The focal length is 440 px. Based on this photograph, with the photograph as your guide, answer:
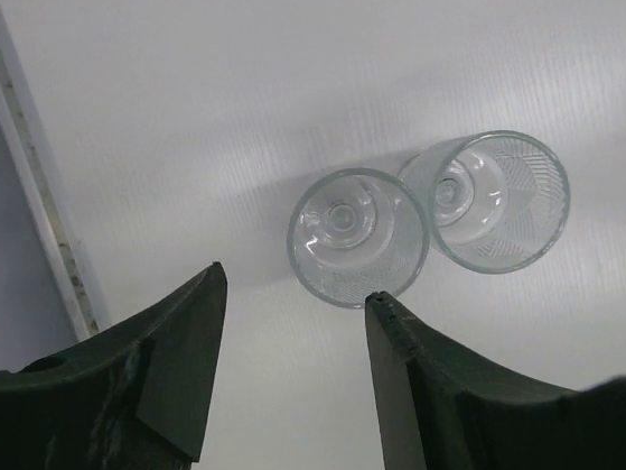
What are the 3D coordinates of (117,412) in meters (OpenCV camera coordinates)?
(-0.031, 0.028, 0.067)

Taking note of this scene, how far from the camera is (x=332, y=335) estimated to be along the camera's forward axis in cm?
33.4

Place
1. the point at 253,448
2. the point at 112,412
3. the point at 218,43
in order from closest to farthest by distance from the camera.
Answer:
the point at 112,412 < the point at 218,43 < the point at 253,448

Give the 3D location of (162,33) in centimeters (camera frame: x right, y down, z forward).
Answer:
(-10.2, -13.6, 29.7)

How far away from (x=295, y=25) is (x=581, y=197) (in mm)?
240

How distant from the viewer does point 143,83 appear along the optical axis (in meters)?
0.30

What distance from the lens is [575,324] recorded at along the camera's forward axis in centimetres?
33.7

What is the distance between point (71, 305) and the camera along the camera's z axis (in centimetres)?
33.6

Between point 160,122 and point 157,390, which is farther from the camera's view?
point 160,122

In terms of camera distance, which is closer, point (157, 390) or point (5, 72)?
point (157, 390)

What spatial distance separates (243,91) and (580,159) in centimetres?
24.6

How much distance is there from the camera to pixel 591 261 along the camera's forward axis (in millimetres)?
329

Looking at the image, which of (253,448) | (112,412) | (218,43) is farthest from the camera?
(253,448)

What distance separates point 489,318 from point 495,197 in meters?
0.10

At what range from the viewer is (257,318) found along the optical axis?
33.0cm

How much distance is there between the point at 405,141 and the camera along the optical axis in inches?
12.30

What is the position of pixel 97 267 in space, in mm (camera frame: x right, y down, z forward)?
(-160, 24, 323)

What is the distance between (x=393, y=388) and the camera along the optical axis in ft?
0.34

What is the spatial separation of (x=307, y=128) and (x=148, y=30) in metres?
0.12

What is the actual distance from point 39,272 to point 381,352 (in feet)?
1.01

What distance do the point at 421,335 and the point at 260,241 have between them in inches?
9.10

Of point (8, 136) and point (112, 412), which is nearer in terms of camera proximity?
point (112, 412)

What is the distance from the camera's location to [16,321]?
0.30m
